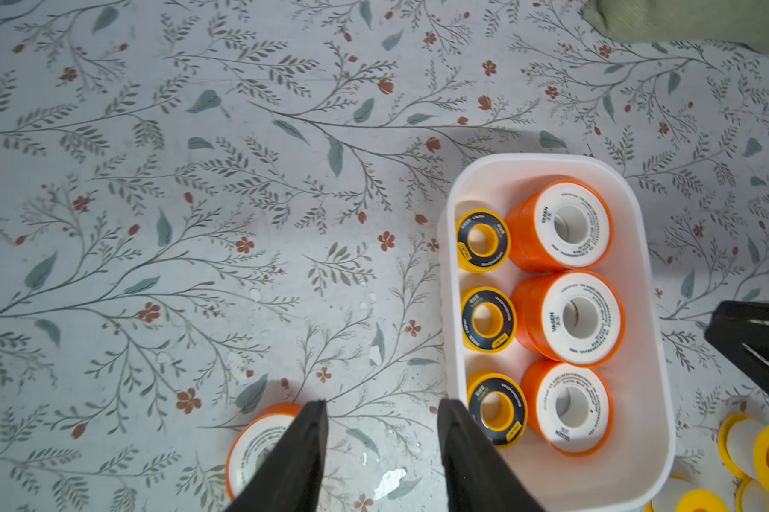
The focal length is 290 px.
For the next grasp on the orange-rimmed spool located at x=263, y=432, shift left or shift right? Left
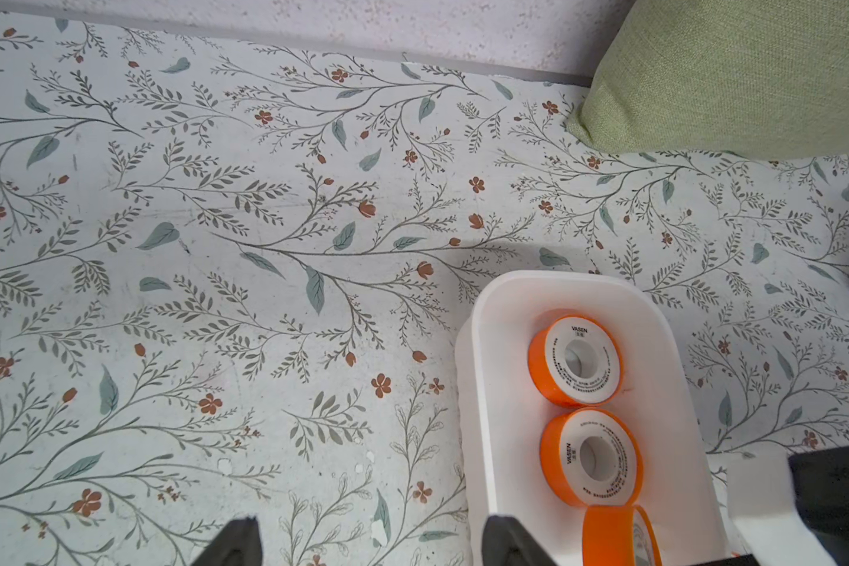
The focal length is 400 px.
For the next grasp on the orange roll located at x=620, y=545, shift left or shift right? Right
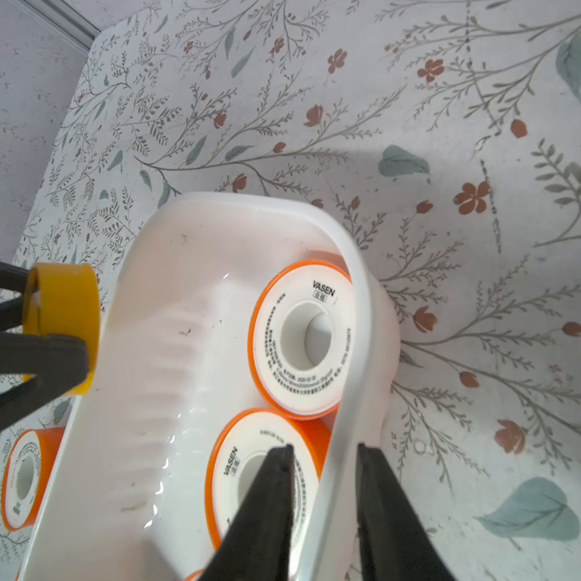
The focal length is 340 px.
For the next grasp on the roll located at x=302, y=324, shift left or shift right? Left
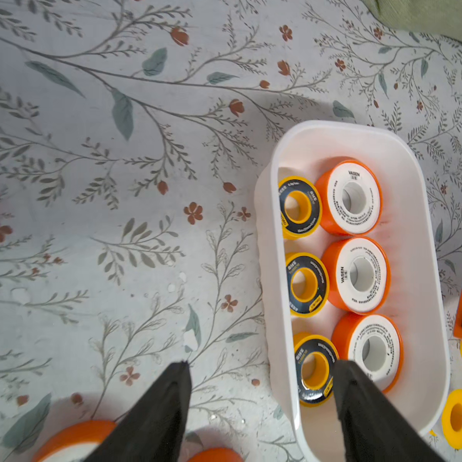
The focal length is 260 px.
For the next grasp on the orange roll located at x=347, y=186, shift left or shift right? Right
